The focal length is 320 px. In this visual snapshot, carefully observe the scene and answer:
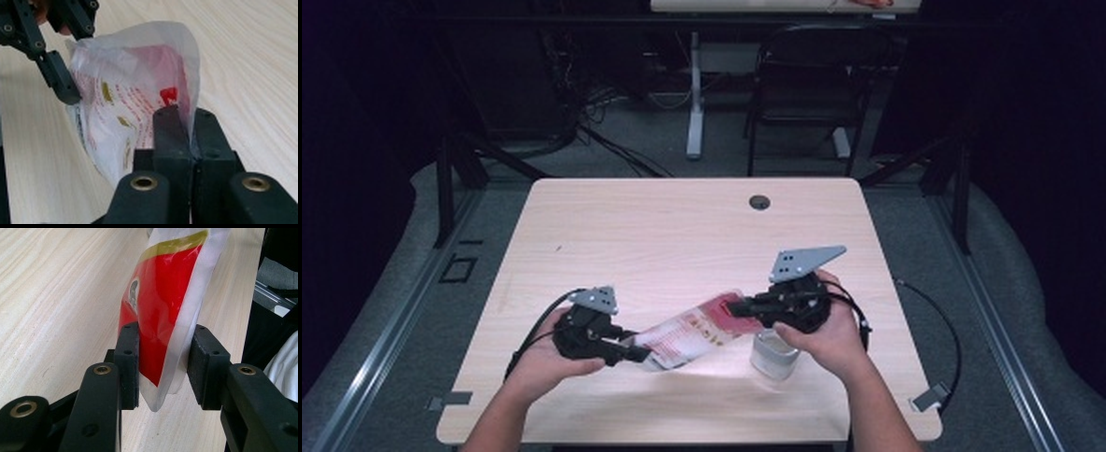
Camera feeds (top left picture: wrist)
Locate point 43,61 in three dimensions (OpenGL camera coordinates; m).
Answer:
(-0.075, 0.036, -0.231)

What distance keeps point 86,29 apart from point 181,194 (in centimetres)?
20.2

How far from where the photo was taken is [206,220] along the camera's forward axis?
0.080 meters

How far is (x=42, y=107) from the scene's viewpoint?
15.15 inches

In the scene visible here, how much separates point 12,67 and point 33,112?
100 millimetres

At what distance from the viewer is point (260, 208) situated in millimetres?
63

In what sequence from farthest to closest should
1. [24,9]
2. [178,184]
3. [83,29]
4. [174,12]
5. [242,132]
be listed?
1. [174,12]
2. [242,132]
3. [83,29]
4. [24,9]
5. [178,184]

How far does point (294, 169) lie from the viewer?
28.8 cm

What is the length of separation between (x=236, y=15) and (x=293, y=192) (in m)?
0.266

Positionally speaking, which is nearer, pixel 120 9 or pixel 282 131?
pixel 282 131

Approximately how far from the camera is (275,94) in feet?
1.140

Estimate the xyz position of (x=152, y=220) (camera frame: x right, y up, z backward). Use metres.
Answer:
(0.001, -0.020, -0.060)

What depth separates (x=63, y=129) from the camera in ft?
1.172

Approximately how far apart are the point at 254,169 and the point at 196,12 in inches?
10.37

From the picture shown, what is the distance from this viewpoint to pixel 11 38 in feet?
0.734

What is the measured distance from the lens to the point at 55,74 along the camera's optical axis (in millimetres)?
228

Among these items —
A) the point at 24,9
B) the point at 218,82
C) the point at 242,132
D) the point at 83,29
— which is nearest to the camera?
the point at 24,9

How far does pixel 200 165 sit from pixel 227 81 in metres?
0.305

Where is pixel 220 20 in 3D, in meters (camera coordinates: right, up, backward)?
(0.099, 0.128, -0.445)

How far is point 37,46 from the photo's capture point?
22.6 cm

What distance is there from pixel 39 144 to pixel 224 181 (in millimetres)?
304

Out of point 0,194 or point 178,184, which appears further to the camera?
point 0,194

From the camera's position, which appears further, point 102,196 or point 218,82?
point 218,82
